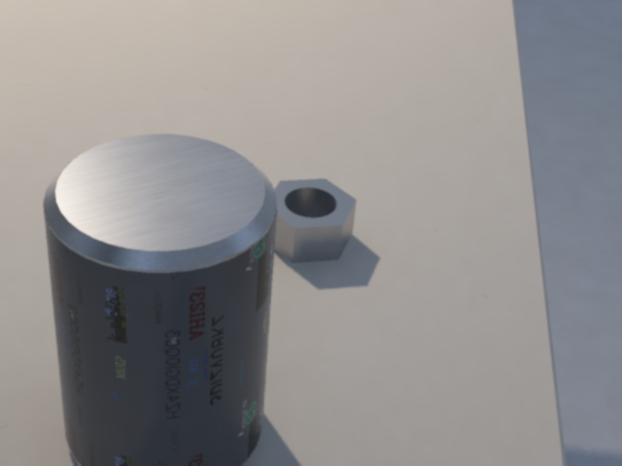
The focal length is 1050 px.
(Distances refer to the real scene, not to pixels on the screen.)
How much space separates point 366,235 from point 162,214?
19.9 cm

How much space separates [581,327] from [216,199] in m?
1.59

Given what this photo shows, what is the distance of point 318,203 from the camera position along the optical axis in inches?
19.87

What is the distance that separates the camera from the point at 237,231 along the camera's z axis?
0.32 m

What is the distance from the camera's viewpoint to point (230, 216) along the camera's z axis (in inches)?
12.74

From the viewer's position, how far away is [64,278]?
0.32 m

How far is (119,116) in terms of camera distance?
22.83 inches

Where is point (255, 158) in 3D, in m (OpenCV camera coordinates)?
(-0.030, -0.039, 0.555)

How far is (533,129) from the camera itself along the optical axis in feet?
7.79

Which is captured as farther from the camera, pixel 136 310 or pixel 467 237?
pixel 467 237

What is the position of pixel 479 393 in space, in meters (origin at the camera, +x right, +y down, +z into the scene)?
(0.069, 0.065, 0.426)

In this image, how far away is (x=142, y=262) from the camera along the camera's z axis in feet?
1.01

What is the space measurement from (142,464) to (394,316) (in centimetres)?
14.6

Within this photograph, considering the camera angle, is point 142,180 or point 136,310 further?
point 142,180

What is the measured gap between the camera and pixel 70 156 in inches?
21.40

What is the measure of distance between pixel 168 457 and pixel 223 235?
88mm

